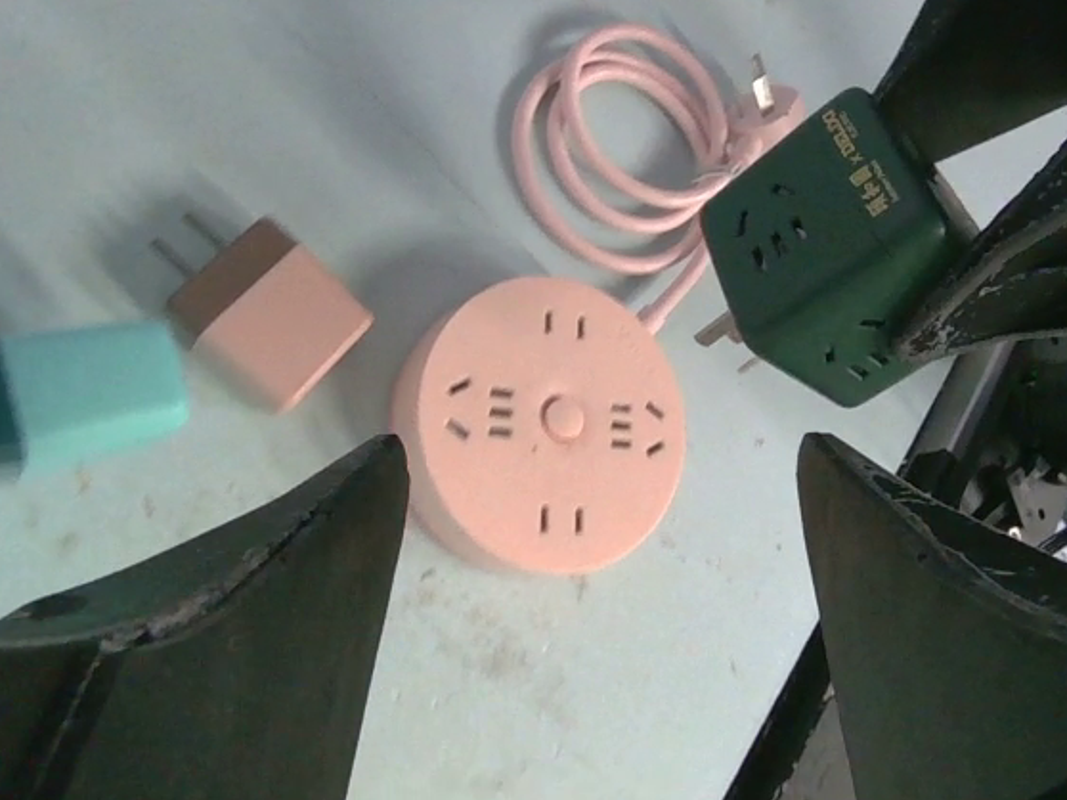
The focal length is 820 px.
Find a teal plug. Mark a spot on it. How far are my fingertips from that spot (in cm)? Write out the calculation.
Where the fingertips would meet: at (602, 450), depth ≈ 14.9 cm
Teal plug: at (50, 399), depth ≈ 16.6 cm
Forward = object depth − fingertip depth = 16.6 − 14.9 = 1.7 cm
Right of the fingertips ≈ -11.3 cm
Down from the fingertips ≈ -0.8 cm
Distance = √(forward² + right² + down²) = √(1.7² + (-11.3)² + (-0.8)²) = 11.5 cm
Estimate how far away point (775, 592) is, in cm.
34.5
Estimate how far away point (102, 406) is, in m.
0.17
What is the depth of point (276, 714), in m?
0.09
